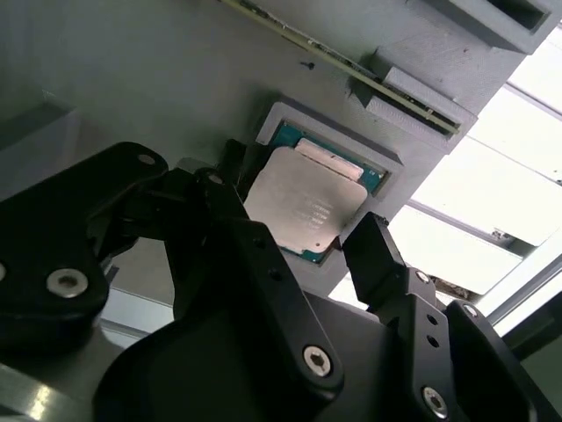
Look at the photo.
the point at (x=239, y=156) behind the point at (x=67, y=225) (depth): 0.068 metres
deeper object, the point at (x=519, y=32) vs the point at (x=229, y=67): the point at (x=229, y=67)
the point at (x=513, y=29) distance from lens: 0.099 metres
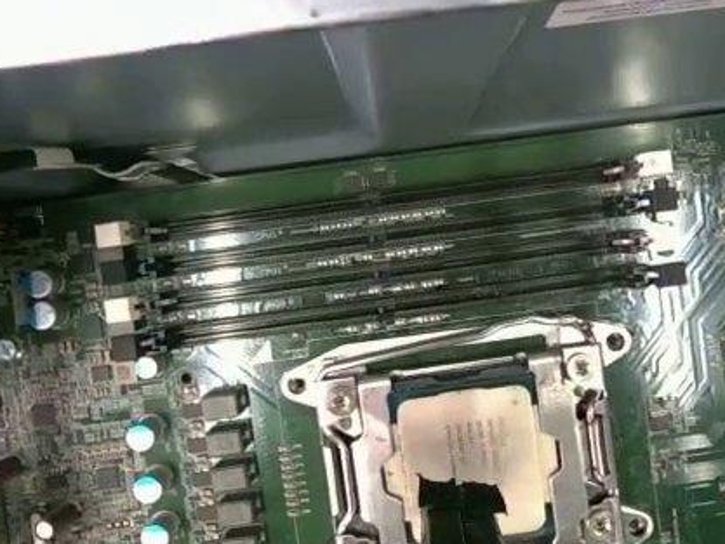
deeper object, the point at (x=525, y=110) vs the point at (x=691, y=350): the point at (x=691, y=350)
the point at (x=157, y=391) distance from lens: 0.210 metres
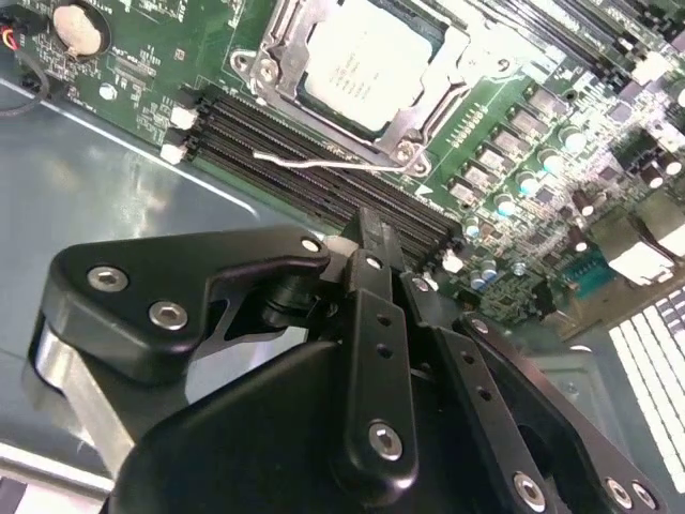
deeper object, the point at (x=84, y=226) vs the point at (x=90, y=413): the point at (x=84, y=226)
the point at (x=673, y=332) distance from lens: 0.180 metres
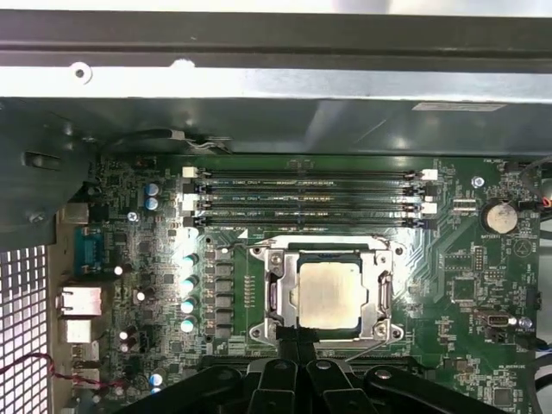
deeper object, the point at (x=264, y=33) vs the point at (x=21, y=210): the point at (x=21, y=210)
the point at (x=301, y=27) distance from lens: 0.076 metres
